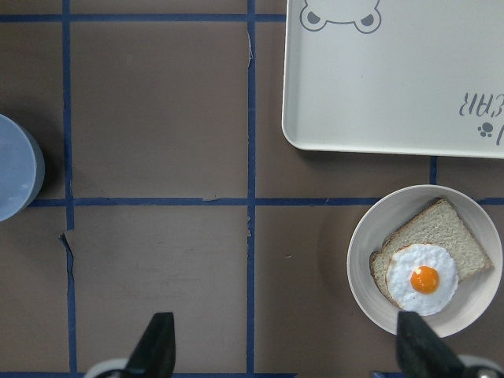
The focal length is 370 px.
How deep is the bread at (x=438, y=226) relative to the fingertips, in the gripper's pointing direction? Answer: 30.4 cm
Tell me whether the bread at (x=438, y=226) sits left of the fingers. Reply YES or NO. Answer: NO
